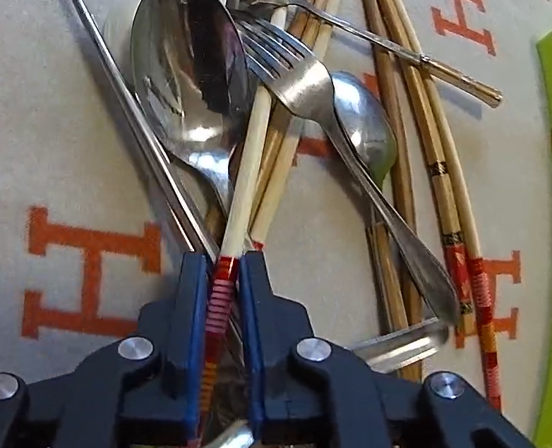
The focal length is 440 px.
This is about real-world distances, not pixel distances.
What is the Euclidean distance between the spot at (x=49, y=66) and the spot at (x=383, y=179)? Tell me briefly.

Roughly 0.137 m in a straight line.

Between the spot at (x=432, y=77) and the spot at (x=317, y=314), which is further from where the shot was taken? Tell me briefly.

Looks like the spot at (x=432, y=77).

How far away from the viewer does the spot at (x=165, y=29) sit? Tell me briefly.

Maybe 0.125 m.

